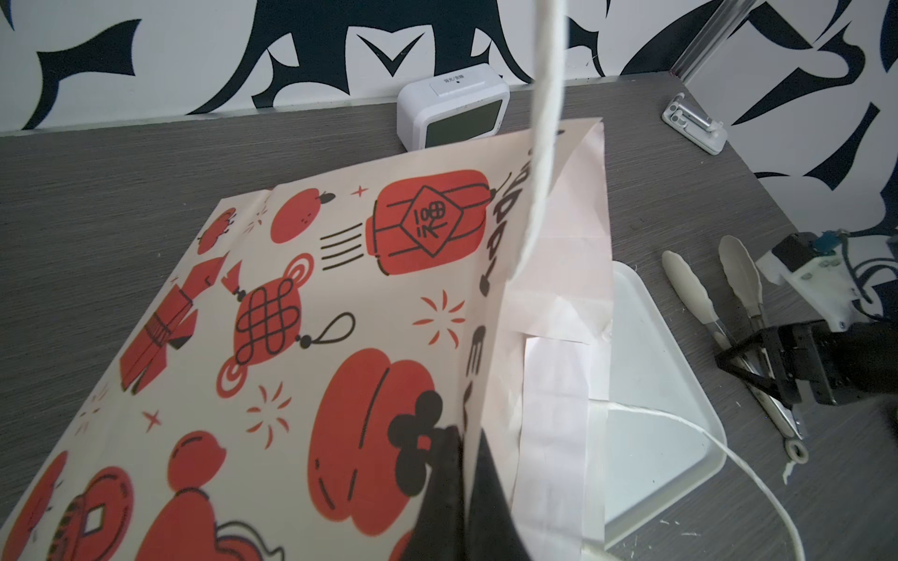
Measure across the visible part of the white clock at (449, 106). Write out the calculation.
Real size ≈ 13.7 cm
Edges: (396, 117), (509, 95)
Size in pixels = √((509 - 396)² + (117 - 95)²) = 115 px
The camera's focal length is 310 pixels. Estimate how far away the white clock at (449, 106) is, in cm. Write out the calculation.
Distance from the camera = focal length × real size / size in pixels = 310 × 13.7 / 115 = 36.9 cm
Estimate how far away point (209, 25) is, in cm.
32.2
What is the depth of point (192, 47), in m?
0.33
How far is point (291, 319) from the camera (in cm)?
16.4
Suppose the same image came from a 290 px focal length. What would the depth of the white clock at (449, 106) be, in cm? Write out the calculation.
Distance from the camera = focal length × real size / size in pixels = 290 × 13.7 / 115 = 34.5 cm
